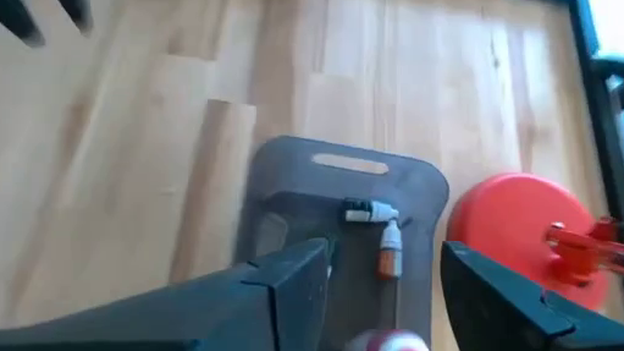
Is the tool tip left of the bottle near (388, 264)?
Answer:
yes
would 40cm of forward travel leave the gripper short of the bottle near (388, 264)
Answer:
no
